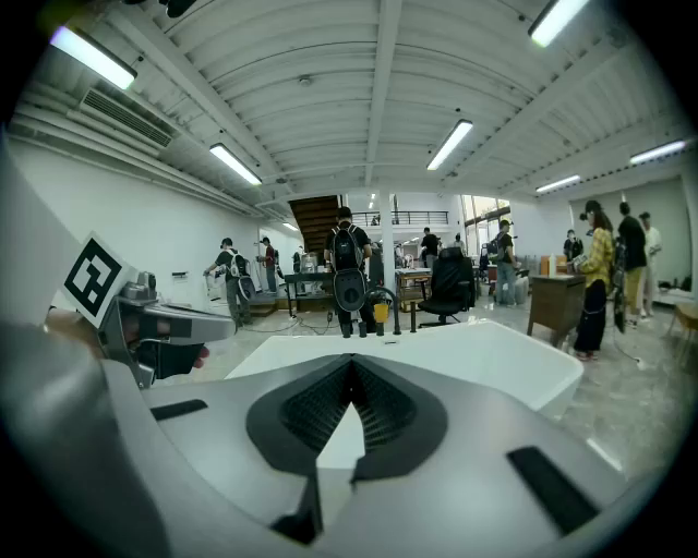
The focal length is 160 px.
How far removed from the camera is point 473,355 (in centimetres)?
85.2

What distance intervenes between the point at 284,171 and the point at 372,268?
9.320ft

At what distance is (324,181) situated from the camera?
3369 mm

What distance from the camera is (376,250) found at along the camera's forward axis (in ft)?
12.890

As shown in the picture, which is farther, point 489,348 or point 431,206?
point 431,206

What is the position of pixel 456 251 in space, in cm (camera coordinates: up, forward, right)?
(33.3, 198.3, 142.8)

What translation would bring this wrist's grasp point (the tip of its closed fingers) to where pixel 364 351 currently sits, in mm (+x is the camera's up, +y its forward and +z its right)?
(-381, 789, 91)

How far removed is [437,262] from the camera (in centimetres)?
217.7

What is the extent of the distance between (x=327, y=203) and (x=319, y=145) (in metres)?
1.935

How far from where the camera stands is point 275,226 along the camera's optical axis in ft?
16.760

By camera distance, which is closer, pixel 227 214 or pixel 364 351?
pixel 364 351

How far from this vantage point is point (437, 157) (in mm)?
1980

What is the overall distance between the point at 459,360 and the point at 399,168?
134.48 inches

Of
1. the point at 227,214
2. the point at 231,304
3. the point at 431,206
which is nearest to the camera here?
the point at 231,304

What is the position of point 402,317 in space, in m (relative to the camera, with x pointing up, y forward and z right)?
(-0.721, 2.722, 0.911)

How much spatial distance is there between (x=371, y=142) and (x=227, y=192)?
3.291 meters

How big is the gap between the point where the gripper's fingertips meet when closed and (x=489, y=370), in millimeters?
1200

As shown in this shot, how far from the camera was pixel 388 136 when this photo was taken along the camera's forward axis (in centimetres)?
200.0

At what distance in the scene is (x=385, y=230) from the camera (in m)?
3.485

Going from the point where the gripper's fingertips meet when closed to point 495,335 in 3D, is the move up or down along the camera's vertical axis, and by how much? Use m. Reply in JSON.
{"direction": "down", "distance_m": 0.315}

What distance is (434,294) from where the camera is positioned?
213.2 centimetres

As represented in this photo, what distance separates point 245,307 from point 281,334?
3.629 ft

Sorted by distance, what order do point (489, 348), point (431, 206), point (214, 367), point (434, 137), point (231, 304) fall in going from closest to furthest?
point (489, 348) < point (214, 367) < point (434, 137) < point (231, 304) < point (431, 206)

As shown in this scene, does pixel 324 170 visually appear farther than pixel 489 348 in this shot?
Yes

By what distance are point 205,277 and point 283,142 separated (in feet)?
9.302

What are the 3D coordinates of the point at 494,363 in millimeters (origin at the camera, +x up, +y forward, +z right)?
(-525, 728, 864)

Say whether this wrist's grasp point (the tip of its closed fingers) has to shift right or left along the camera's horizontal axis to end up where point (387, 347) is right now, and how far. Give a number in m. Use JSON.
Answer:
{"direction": "right", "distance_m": 0.224}
